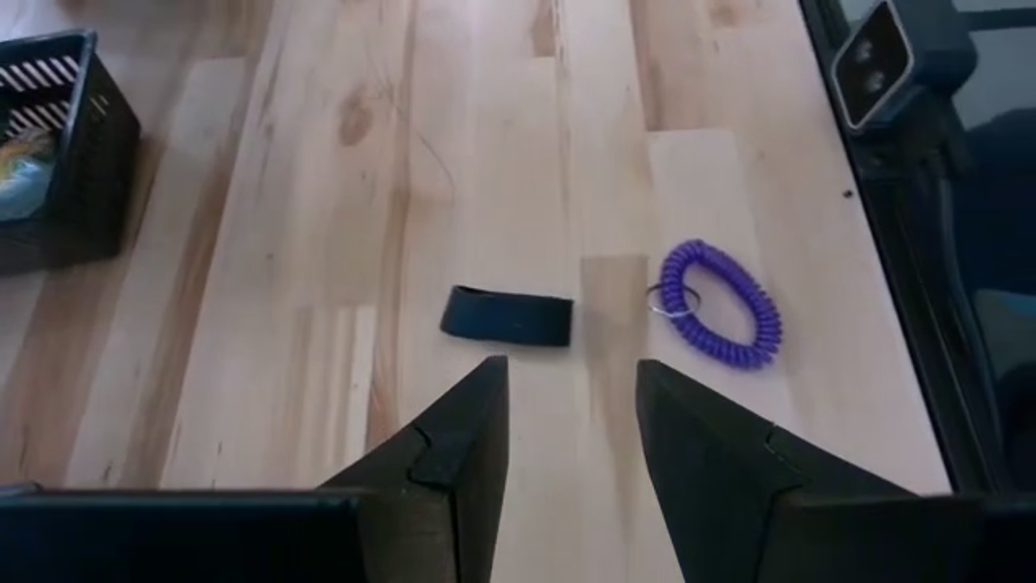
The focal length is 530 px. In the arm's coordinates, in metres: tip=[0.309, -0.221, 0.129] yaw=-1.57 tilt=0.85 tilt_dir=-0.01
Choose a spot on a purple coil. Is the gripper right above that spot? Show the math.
Purple coil: at (747, 357)
Spot straight below the gripper: (544, 479)
Error right in the picture: about 0.083 m
Error up in the picture: about 0.044 m
Picture right, in the arm's axes = (cos(yaw), sin(yaw)) = (cos(-1.57), sin(-1.57)) = (0.001, -1.000)
Picture up, in the arm's axes = (-sin(yaw), cos(yaw)) = (1.000, 0.001)
Move = error right * picture right + error up * picture up = 0.083 * (0.001, -1.000) + 0.044 * (1.000, 0.001) = (0.044, -0.083) m
Target = tip + move = (0.309, -0.221) + (0.044, -0.083) = (0.353, -0.304) m
Length of the move = sqrt(0.044^2 + (-0.083)^2) = 0.094 m
Lined up (within 0.02 m)? 0.094 >= 0.02, so no
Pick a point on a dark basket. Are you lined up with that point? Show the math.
Dark basket: at (52, 88)
Spot straight below the gripper: (544, 479)
Error right in the picture: about -0.254 m
Error up in the picture: about 0.190 m
Picture right, in the arm's axes = (cos(yaw), sin(yaw)) = (cos(-1.57), sin(-1.57)) = (0.001, -1.000)
Picture up, in the arm's axes = (-sin(yaw), cos(yaw)) = (1.000, 0.001)
Move = error right * picture right + error up * picture up = -0.254 * (0.001, -1.000) + 0.190 * (1.000, 0.001) = (0.190, 0.254) m
Target = tip + move = (0.309, -0.221) + (0.190, 0.254) = (0.499, 0.033) m
Length of the move = sqrt(0.190^2 + 0.254^2) = 0.317 m
Lined up (within 0.02 m)? 0.317 >= 0.02, so no
